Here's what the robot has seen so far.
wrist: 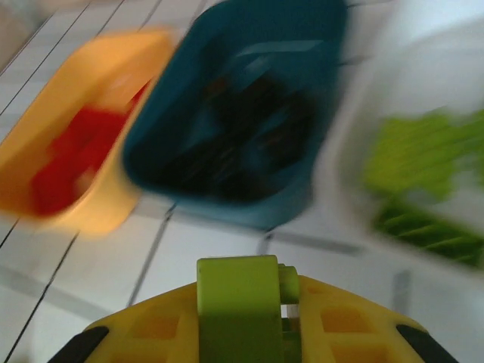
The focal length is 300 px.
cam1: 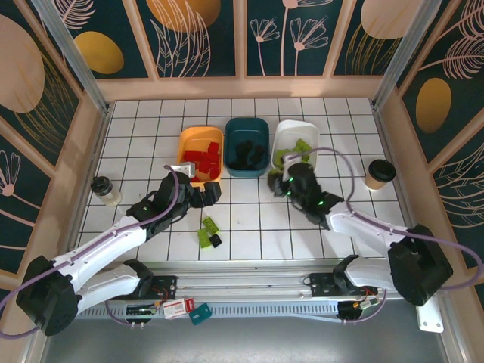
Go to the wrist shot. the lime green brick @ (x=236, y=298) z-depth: 71 mm
